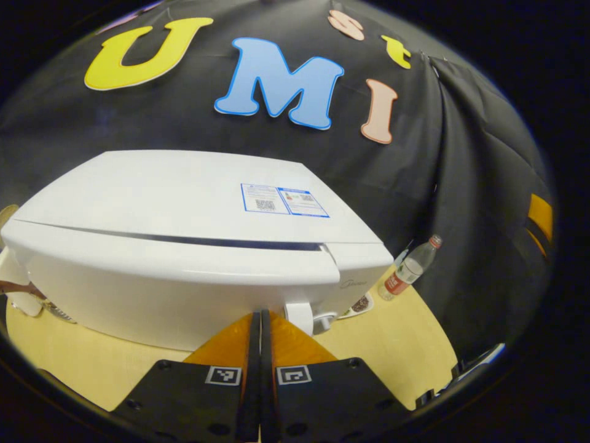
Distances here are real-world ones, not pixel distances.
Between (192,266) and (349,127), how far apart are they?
682 millimetres

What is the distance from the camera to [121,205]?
0.124 metres

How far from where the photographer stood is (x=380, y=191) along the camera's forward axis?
0.745 metres

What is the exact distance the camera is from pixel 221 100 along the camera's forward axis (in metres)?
0.396

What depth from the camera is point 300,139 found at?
56.5cm

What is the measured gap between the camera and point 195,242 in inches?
4.95

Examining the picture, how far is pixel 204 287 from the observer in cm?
10.9

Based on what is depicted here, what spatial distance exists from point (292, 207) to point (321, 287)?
10.0 centimetres

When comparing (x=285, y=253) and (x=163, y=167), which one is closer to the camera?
(x=285, y=253)

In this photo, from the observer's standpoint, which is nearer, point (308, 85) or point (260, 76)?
point (260, 76)

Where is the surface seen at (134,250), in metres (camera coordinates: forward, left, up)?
(0.095, 0.103, -0.022)

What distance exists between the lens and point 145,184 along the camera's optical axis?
0.165 metres

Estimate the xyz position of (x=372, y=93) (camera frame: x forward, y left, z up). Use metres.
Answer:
(0.547, -0.322, 0.534)

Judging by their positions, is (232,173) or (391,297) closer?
(232,173)

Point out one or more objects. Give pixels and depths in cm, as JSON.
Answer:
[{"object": "white microwave", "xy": [186, 246], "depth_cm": 11.4}]

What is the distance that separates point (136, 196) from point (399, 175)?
2.818ft

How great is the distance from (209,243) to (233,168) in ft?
0.572

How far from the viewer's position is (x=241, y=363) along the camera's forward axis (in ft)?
0.219
